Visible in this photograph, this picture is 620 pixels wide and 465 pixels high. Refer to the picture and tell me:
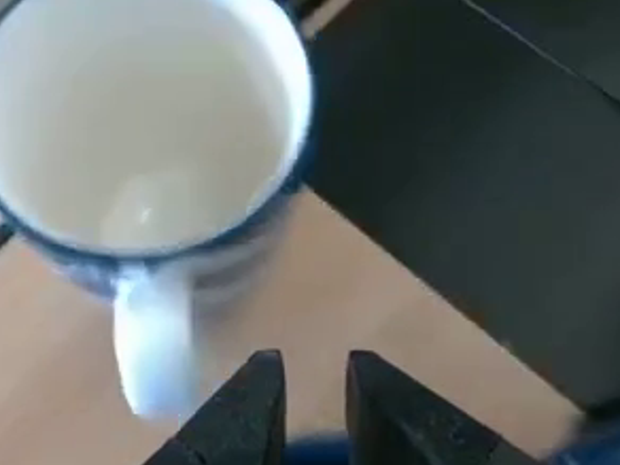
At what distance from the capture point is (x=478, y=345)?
246 mm

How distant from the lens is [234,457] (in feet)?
0.224

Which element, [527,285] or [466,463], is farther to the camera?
[527,285]

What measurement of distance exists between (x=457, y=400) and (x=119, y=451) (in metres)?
0.116

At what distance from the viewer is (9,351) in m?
0.230

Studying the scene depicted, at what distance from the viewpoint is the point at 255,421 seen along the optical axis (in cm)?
7.8

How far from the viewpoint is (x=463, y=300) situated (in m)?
0.294

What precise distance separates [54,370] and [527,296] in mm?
193

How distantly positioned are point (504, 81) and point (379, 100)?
60 mm

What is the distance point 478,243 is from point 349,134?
7.5cm

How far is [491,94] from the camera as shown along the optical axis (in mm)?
332

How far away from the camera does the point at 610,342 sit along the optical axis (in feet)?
0.962

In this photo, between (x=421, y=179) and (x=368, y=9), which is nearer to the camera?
(x=421, y=179)

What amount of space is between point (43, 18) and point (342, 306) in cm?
13.7

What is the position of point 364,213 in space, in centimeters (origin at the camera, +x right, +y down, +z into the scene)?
(2.3, -0.8, 30.6)

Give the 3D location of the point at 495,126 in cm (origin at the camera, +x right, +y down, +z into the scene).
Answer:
(8.4, -4.8, 32.6)

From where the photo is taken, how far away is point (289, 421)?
232mm

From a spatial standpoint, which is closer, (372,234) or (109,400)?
(109,400)

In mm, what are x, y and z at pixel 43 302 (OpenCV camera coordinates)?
(-95, 25, 237)

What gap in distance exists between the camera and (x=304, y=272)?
0.823 feet

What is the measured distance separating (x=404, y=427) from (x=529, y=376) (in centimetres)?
17.9

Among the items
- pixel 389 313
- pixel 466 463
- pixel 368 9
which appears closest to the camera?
pixel 466 463

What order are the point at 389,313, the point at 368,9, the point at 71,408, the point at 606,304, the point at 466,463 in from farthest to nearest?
the point at 368,9, the point at 606,304, the point at 389,313, the point at 71,408, the point at 466,463
